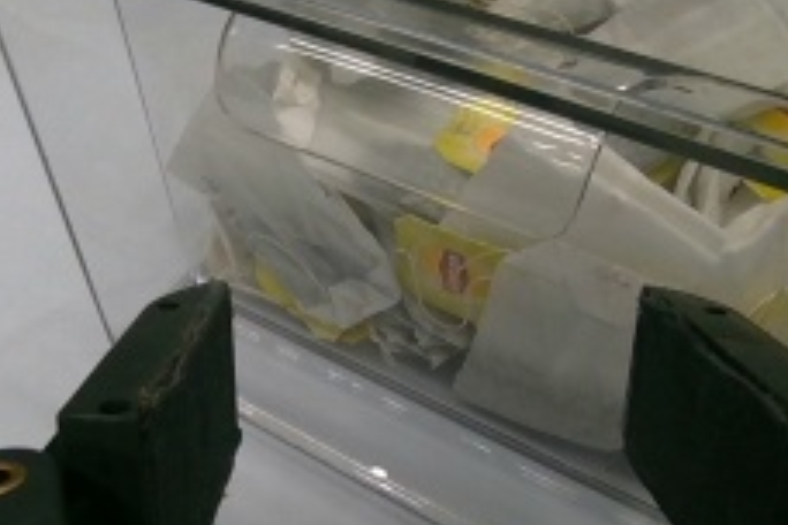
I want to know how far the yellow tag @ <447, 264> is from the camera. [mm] I'd say 146 mm.
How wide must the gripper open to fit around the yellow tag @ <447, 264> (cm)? That'd be about 1.9 cm.
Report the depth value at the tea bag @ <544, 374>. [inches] 6.2 in.
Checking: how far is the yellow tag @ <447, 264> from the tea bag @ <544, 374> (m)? That's roughly 0.033 m.
